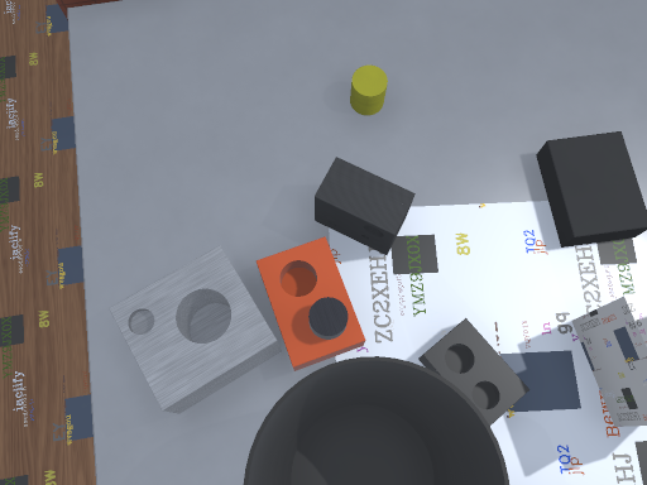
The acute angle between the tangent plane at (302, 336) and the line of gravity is 90°.
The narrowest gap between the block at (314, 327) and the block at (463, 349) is 6cm.
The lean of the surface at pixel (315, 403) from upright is 13°.
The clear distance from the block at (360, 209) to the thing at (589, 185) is 16cm.
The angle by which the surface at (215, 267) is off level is 0°.
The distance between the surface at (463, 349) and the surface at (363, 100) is 28cm.
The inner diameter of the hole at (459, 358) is 3cm.
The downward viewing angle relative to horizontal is 72°.
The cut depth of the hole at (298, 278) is 3cm.
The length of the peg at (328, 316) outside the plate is 2cm.
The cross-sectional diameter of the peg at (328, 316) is 4cm.
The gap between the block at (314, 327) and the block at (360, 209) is 2cm.
